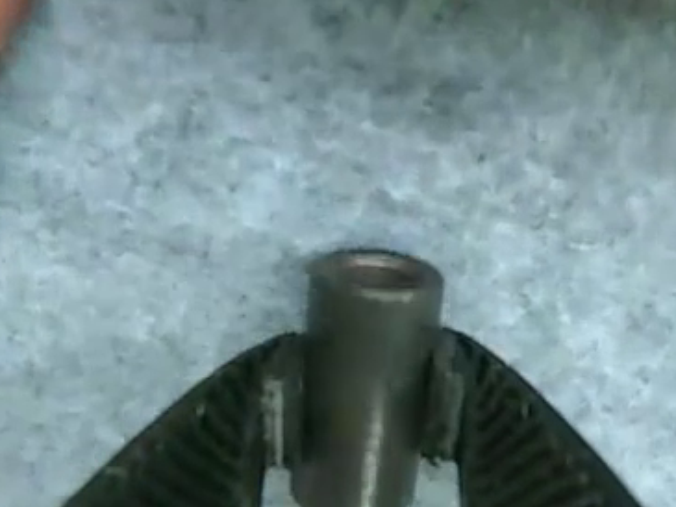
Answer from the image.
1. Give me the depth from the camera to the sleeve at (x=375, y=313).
0.103 meters.
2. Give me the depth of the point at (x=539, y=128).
0.107 meters.
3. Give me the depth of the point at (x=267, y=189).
0.114 meters.
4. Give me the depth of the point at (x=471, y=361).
0.112 meters.
